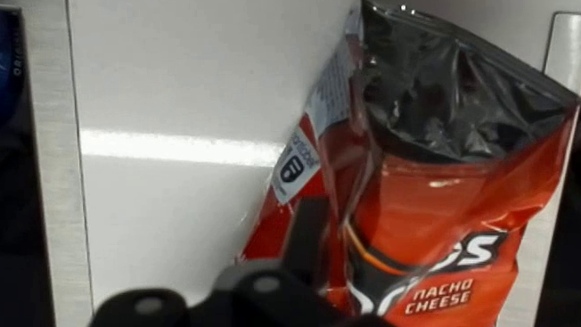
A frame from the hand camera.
Query: Give me the depth of the packet at (450,304).
Result: The packet at (450,304) sits 227 millimetres from the camera.
Query: Which is closer: point (321,93), point (112,310)?
Result: Of point (112,310) and point (321,93), the one nearer the lens is point (112,310).
Query: How far away from the viewer does point (243,175) sit?
Result: Point (243,175) has a depth from the camera of 278 millimetres.
Query: From this vantage point, how far off is point (216,119)?
Result: The picture puts point (216,119) at a depth of 269 millimetres.
Query: Please identify which of point (112,229) and point (424,152) is nearest the camera.
Result: Point (112,229) and point (424,152) differ in depth, and the closer of them is point (424,152).
Query: Could you estimate how far point (222,320) is from the camera?
Result: From the viewpoint of this photo, point (222,320) is 116 millimetres away.
